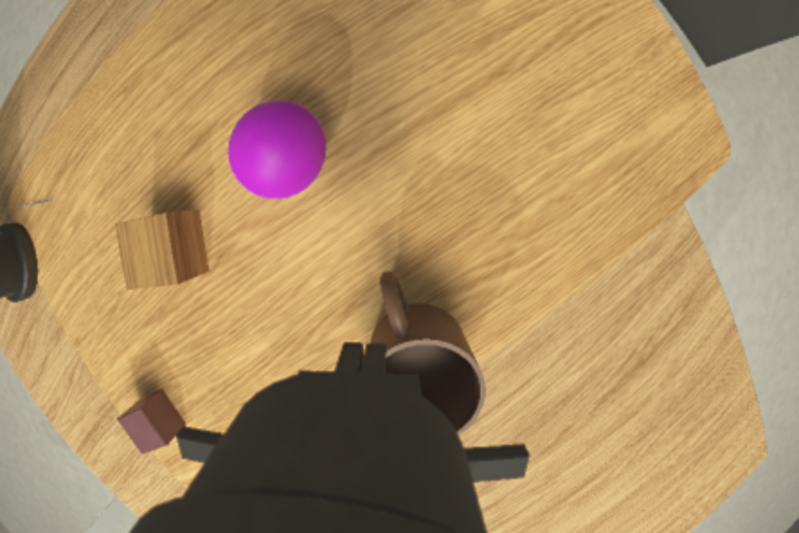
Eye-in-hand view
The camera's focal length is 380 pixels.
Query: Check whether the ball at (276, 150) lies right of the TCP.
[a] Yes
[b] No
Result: b
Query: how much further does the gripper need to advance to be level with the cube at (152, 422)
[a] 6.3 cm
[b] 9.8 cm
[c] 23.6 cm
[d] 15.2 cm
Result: b
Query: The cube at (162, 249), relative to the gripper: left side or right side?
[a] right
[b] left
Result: b
